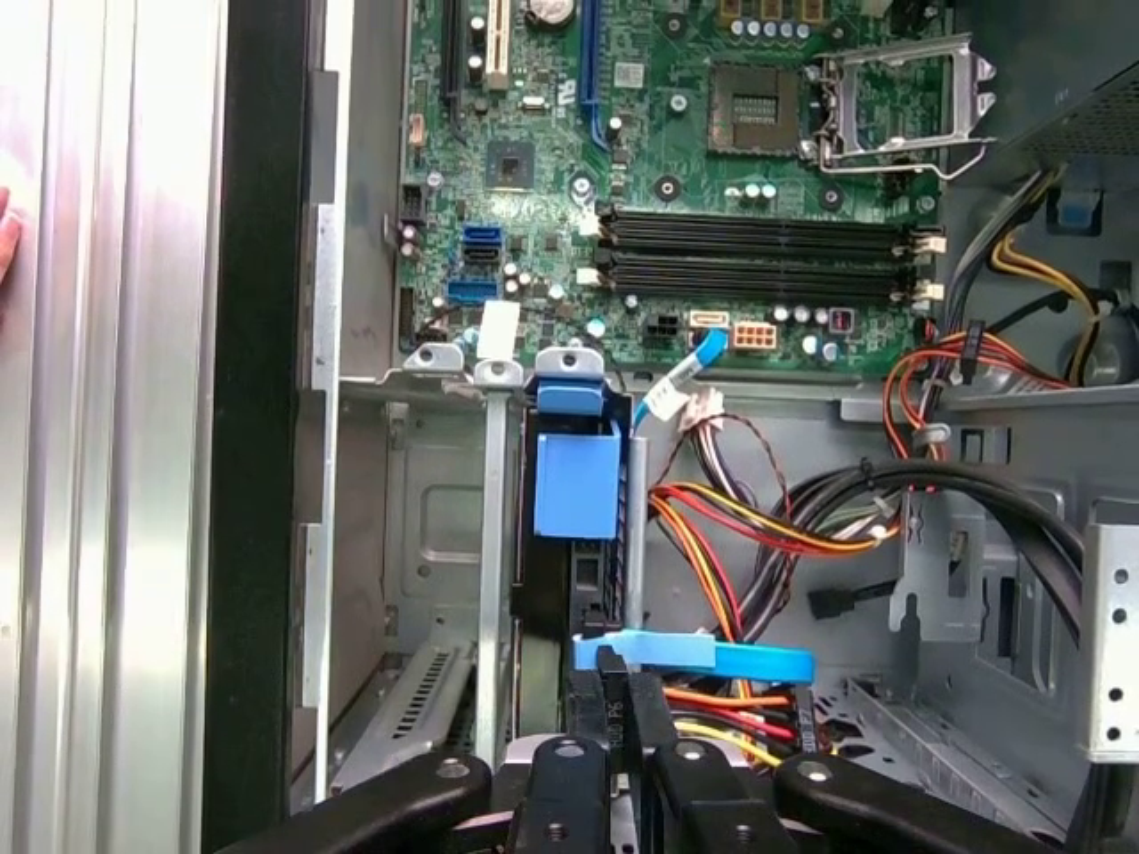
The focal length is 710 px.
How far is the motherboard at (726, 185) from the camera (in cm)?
32.1
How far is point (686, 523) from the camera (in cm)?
27.4
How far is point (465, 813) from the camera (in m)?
0.102
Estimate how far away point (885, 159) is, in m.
0.312
